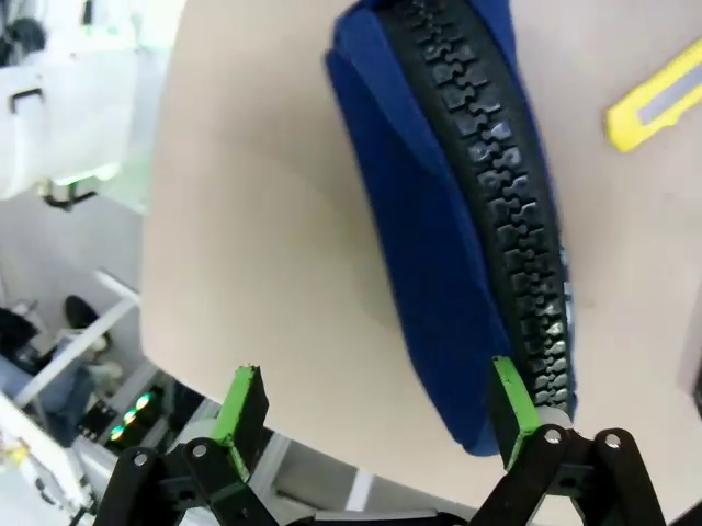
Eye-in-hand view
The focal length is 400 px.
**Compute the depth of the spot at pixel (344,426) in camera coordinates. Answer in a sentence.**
Relative to the camera, the spot at pixel (344,426) sits at a depth of 0.296 metres.

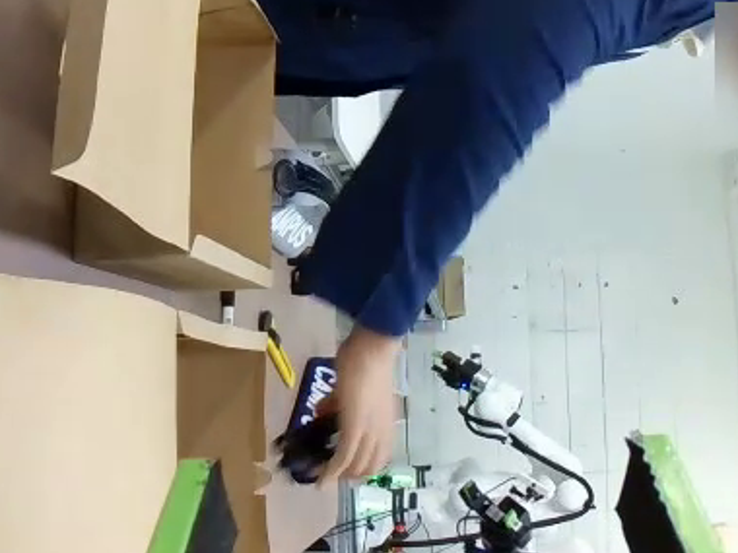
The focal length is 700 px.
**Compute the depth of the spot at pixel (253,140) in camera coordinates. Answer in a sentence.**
Relative to the camera, the spot at pixel (253,140) sits at a depth of 0.622 metres.

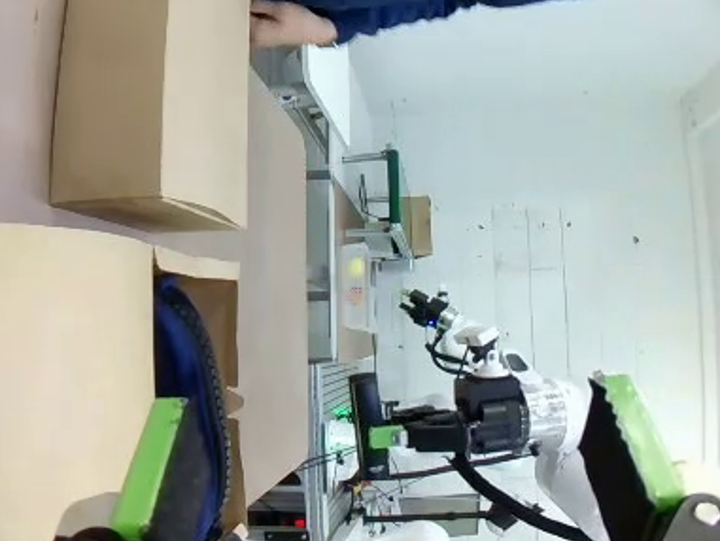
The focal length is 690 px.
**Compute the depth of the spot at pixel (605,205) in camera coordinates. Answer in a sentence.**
Relative to the camera, the spot at pixel (605,205) sits at a depth of 3.698 metres.

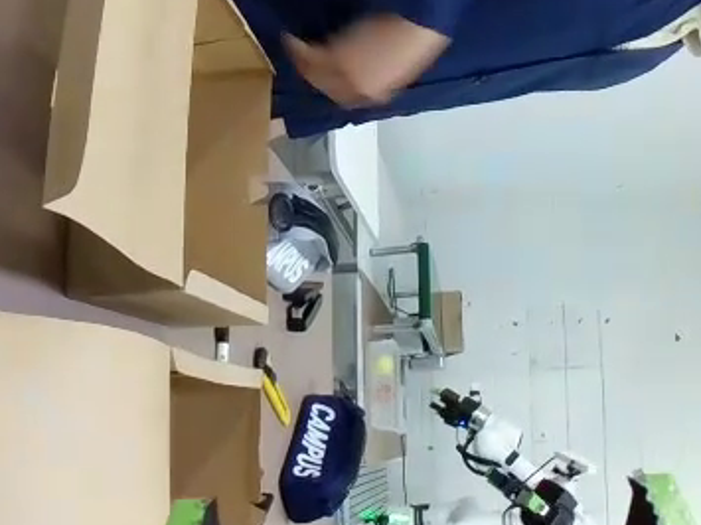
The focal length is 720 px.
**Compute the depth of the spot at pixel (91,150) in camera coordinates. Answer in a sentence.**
Relative to the camera, the spot at pixel (91,150) sits at a depth of 0.276 metres.

